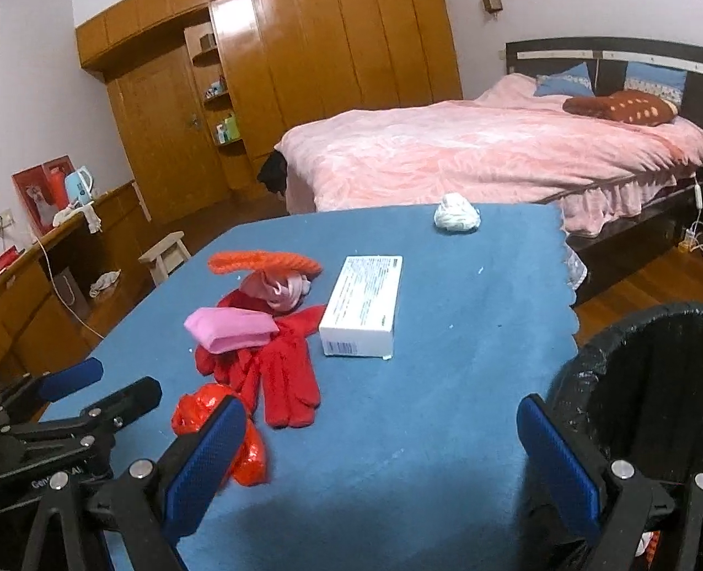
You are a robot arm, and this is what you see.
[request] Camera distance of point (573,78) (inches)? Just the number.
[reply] 61.1
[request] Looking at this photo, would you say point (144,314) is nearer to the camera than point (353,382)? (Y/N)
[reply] N.
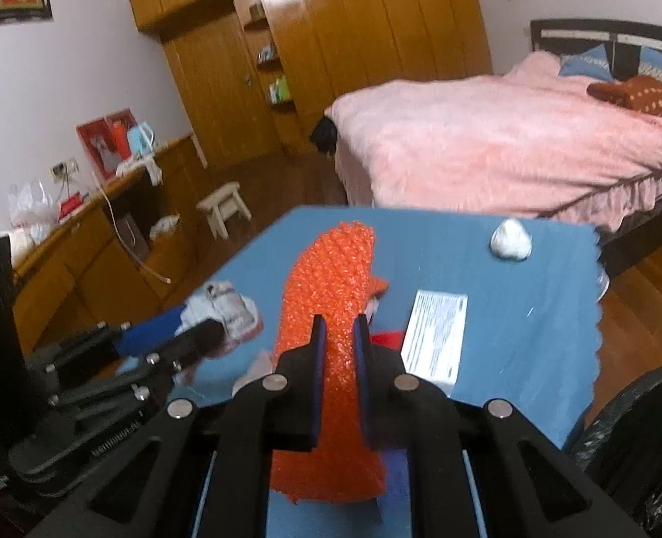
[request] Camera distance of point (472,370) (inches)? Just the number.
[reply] 10.2
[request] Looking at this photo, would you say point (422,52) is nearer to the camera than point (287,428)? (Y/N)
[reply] N.
